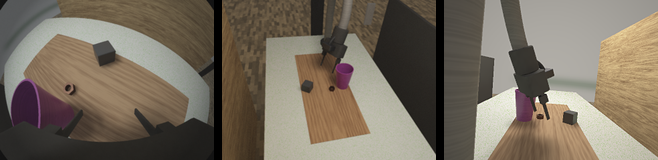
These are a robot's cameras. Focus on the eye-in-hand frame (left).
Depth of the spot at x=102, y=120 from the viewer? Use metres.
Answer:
0.147 m
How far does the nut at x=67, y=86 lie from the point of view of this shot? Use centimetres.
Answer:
17.0 cm
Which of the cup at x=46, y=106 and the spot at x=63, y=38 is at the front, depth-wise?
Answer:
the cup at x=46, y=106
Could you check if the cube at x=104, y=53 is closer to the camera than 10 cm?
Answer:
no
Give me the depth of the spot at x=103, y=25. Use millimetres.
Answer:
283 mm
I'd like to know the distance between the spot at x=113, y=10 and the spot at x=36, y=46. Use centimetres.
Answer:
50.1 cm
